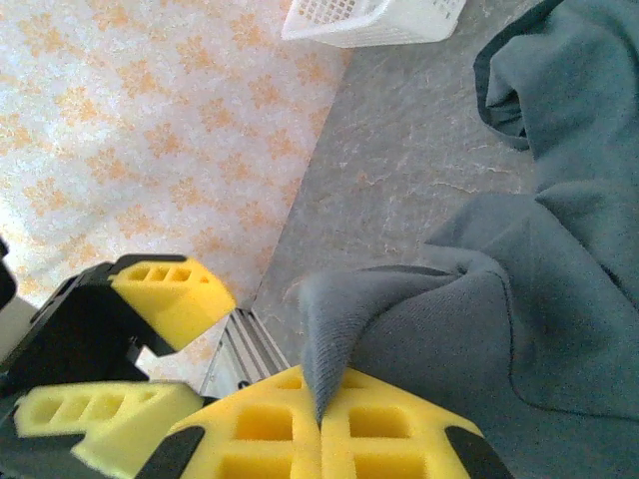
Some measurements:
Looking at point <580, 203> and point <90, 228>, what sits nearer the lens is point <580, 203>.
In camera coordinates, point <376, 121> has a depth of 515 mm.
Relative to the camera, point <405, 99> sits at a depth of 474 mm.
The Euclidean distance from point <90, 228> to point <311, 364> measures 649 mm.
The 3D distance between point <502, 186> and point <580, 203> comes to 125 mm.
From the viewpoint of this photo, point <502, 186> is 324 mm away.
Looking at point <453, 264> and point <311, 364>, the one further back is point <453, 264>.
